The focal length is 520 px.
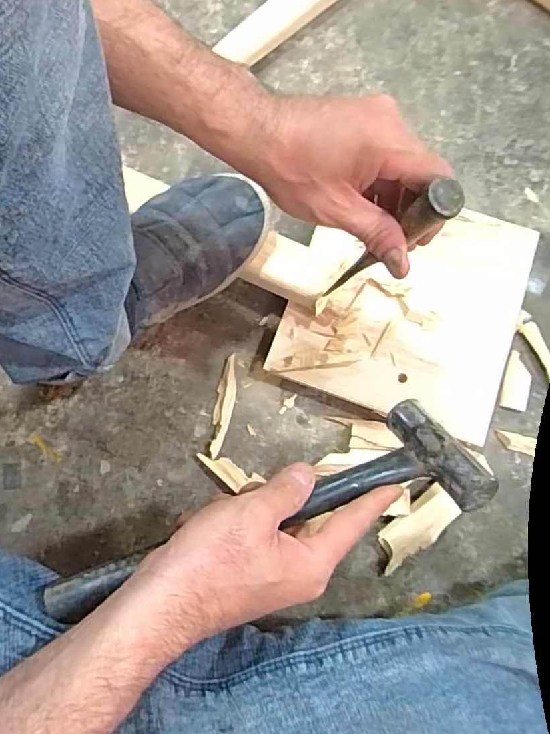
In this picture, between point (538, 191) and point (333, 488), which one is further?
point (538, 191)

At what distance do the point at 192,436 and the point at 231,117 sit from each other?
0.314 metres

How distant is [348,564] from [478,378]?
22.5cm

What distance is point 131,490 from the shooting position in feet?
1.679

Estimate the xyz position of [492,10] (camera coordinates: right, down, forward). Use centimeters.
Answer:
(27.2, -44.6, 65.0)

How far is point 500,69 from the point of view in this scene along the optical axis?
2.058 ft

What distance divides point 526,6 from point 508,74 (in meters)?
0.106

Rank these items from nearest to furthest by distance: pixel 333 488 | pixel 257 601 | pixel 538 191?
pixel 257 601
pixel 333 488
pixel 538 191

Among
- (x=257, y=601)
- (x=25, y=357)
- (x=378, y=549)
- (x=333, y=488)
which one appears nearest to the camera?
(x=257, y=601)

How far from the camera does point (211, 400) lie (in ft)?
1.741

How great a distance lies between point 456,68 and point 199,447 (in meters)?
0.542

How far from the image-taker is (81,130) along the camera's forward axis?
260mm

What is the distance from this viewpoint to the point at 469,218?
1.813 ft

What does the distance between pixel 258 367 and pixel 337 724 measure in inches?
12.47

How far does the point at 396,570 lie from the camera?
498 mm

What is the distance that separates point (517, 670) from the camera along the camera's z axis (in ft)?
1.181

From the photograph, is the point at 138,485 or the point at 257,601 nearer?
the point at 257,601

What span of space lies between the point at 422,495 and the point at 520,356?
0.598ft

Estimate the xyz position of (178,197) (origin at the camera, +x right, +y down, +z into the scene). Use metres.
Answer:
(-0.088, -0.155, 0.476)

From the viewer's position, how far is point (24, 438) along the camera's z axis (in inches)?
20.56

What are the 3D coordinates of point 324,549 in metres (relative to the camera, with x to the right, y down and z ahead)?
(0.028, 0.104, 0.295)

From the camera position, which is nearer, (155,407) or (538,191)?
(155,407)

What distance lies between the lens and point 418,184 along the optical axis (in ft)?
0.992
